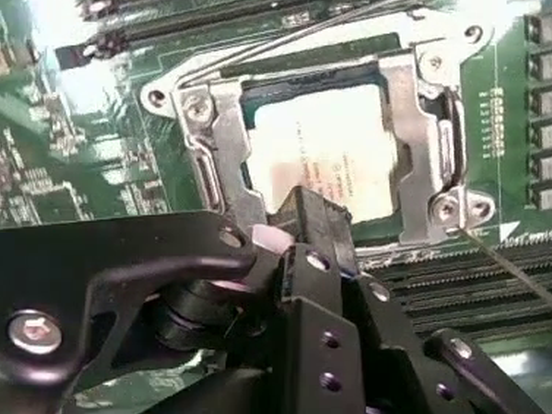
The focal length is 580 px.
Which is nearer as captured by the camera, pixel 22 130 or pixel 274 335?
pixel 274 335

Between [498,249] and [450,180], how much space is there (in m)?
0.035

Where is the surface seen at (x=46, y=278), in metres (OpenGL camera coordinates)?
(-0.032, -0.010, -0.080)

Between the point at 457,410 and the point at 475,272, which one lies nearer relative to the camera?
the point at 457,410

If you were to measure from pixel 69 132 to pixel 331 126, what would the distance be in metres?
0.084

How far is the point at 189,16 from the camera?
0.170 metres

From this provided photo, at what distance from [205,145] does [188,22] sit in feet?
0.119

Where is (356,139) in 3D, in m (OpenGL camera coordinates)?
(0.024, 0.020, -0.177)

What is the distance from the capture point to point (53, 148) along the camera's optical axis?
0.190m

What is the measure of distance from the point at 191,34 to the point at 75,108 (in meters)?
0.044

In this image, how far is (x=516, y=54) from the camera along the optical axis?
17.4cm

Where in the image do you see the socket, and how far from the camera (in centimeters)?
[196, 123], 18.0 centimeters

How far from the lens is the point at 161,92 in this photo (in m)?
0.182

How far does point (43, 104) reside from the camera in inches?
7.23

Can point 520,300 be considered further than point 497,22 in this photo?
Yes

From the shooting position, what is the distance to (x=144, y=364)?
106 millimetres

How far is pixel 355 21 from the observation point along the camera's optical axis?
16.9 centimetres

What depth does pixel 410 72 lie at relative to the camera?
0.556 ft
